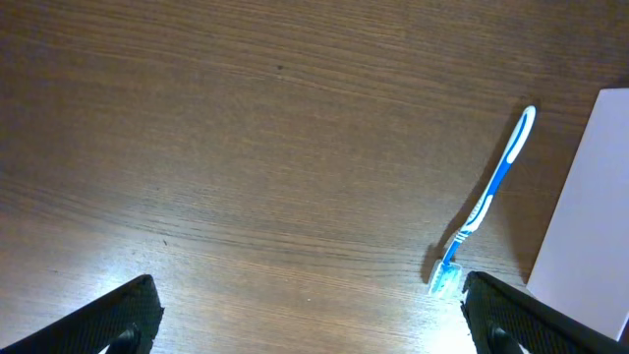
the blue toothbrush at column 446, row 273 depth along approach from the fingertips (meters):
0.157
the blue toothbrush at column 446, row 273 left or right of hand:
right
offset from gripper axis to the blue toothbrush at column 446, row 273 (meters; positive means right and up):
(0.123, -0.139)
